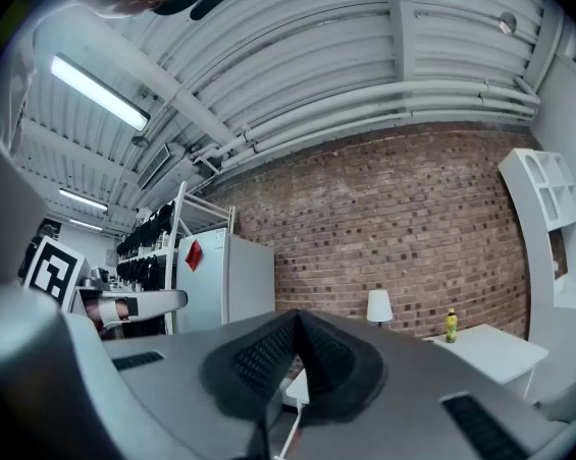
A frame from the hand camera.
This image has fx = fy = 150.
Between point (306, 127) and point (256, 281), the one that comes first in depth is point (256, 281).
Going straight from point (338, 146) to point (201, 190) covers 2.00 meters.
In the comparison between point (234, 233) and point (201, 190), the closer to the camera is point (234, 233).
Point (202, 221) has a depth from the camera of 1.62 meters.
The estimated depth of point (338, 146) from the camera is 1.41 meters.
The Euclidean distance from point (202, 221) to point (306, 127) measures 1.45 meters.
